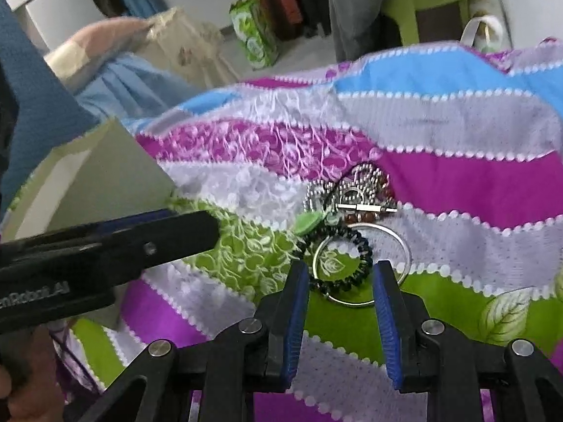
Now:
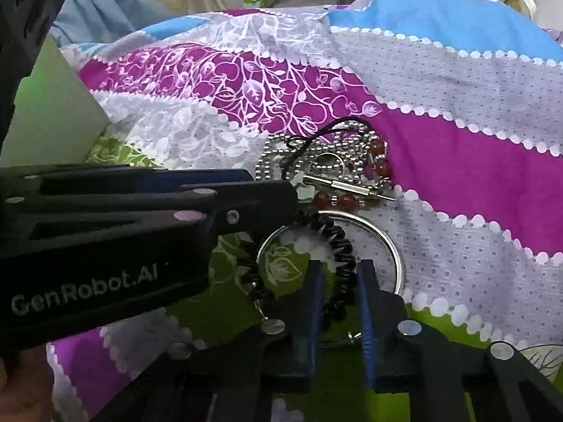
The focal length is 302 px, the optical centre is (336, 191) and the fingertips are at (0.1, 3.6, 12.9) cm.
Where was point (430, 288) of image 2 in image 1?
[427, 259]
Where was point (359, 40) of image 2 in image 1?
[360, 103]
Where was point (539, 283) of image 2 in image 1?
[506, 249]
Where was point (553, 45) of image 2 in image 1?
[500, 76]
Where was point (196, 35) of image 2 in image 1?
[232, 109]
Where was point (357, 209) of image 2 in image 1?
[375, 220]
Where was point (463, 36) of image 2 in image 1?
[433, 85]
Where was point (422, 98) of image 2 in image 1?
[410, 139]
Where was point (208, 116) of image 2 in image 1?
[263, 174]
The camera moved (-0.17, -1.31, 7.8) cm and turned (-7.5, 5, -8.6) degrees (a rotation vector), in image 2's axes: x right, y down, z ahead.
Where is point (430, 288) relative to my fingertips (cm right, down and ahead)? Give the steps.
Same point in image 1: (427, 259)
Lens distortion: small
With the camera's turn undone = (427, 259) rotated by (7.5, -5, 8.6) degrees = (390, 228)
Parallax in y = 228 - 288 = -60 px
Pixels from centre = 228 - 191 = 37 px
Depth = (focal length * move down - pixels from centre * move ahead) / parallax = (302 * (-1.31) - 37 * 7.8) / (-60) = (-395.62 - 288.6) / (-60) = -684.22 / (-60) = 11.4 cm
Right of the camera ≈ 3.8 cm
Down from the camera ≈ 3.9 cm
Offset = (right, down, depth) - fingertips = (3.8, 3.9, 11.4) - (0.1, 3.6, 12.9) = (3.7, 0.3, -1.5) cm
Between the fingers? maybe
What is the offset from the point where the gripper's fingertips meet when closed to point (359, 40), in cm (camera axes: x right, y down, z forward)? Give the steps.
Same point in image 1: (360, 103)
Lens distortion: too large to triangulate
Depth by eye ≈ 19.2 cm
Right of the camera ≈ 1.6 cm
Down from the camera ≈ -10.6 cm
Offset = (right, down, depth) - fingertips = (1.6, -10.6, 19.2) - (0.1, 3.6, 12.9) = (1.5, -14.2, 6.3) cm
Between the fingers? no
